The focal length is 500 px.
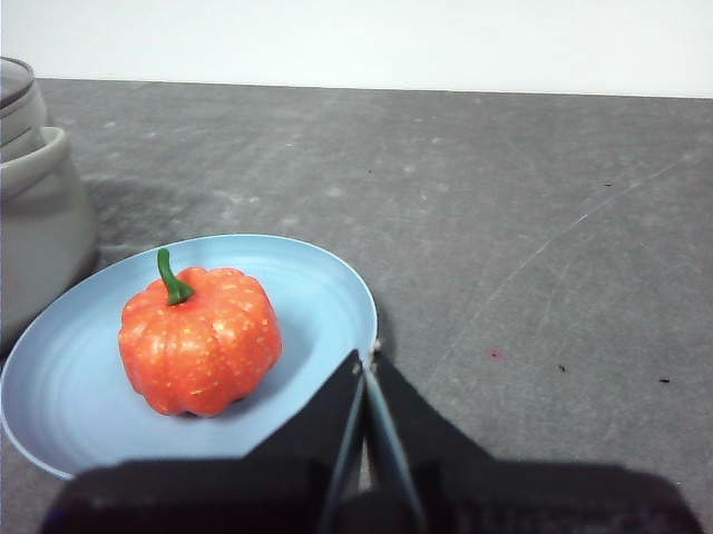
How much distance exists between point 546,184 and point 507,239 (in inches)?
4.31

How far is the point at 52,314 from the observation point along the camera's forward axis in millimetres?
301

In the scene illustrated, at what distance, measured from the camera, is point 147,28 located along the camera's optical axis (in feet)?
2.54

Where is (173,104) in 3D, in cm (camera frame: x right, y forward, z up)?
(-27.1, 71.2, 22.9)

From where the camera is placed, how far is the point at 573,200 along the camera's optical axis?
44.0cm

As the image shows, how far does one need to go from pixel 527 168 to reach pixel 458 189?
3.29 inches

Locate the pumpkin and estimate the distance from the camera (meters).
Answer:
[198, 337], 0.234 meters

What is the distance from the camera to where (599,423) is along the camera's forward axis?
0.25 meters

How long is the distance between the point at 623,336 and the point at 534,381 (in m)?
0.07

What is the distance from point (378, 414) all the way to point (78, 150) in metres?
0.61

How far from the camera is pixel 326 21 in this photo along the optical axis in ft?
2.33

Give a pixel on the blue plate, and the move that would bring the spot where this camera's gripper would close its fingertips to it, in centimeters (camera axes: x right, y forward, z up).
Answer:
[324,289], offset (-2.7, 20.4, 0.9)

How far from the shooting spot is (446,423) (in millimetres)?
91

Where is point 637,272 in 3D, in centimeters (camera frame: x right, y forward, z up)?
(19.0, 35.3, -0.5)

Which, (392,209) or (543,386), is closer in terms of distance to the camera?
(543,386)

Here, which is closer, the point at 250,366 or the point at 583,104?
the point at 250,366

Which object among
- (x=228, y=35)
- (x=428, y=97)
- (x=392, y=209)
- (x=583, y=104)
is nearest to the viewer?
(x=392, y=209)

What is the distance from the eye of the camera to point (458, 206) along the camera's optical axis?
1.450 ft

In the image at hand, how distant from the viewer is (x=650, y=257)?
367 mm
